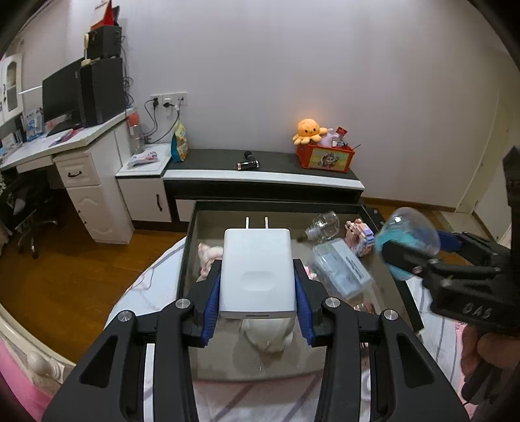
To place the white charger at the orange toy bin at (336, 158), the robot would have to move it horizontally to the right in the image.
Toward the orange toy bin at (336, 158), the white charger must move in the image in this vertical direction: up.
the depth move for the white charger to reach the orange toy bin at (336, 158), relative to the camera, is farther
